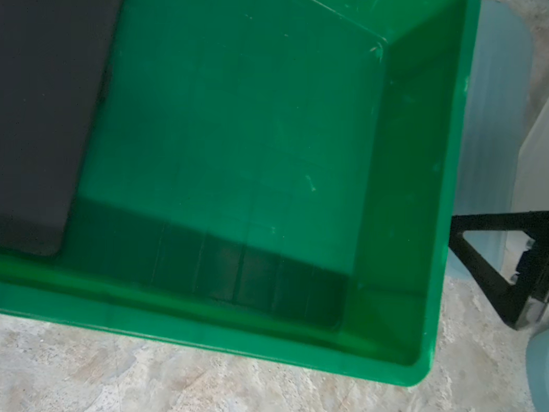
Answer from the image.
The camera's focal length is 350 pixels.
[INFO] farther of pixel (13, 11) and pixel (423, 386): pixel (423, 386)
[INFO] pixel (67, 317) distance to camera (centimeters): 12
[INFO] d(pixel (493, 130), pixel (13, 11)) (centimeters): 38
